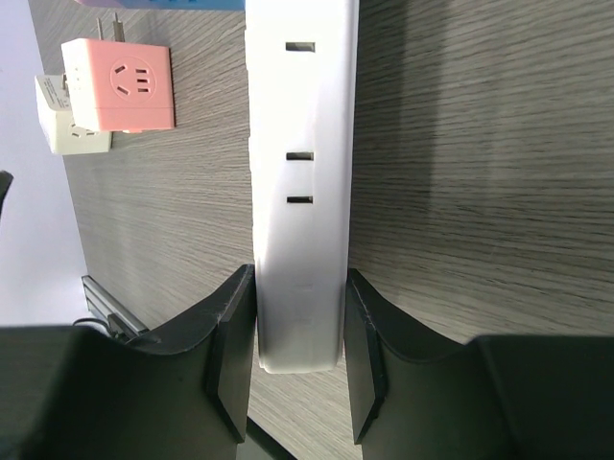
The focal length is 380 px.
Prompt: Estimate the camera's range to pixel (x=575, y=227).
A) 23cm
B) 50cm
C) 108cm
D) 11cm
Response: D

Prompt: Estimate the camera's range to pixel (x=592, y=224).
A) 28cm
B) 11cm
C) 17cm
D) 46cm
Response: B

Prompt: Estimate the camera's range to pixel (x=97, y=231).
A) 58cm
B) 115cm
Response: A

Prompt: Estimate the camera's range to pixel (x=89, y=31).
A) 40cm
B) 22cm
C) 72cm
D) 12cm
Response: A

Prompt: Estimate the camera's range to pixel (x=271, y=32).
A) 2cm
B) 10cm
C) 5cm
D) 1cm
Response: B

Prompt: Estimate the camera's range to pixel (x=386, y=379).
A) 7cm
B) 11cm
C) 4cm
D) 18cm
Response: A

